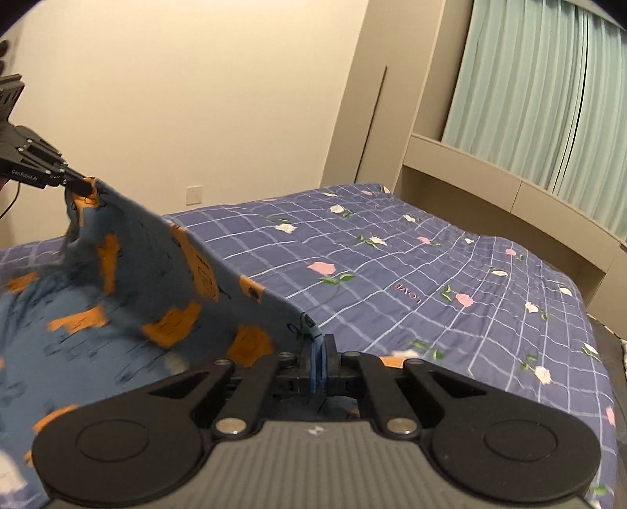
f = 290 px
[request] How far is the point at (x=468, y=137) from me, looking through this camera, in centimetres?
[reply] Somewhere near 169.0 cm.
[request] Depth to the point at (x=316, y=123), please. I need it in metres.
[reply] Around 1.715 m.
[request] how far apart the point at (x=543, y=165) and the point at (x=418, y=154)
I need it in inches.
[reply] Best guess: 35.8 in.
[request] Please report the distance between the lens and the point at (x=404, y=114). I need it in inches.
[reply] 59.1 in from the camera.
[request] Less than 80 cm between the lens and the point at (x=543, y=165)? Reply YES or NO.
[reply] NO
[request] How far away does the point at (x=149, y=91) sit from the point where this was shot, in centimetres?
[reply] 92.3 cm or so.
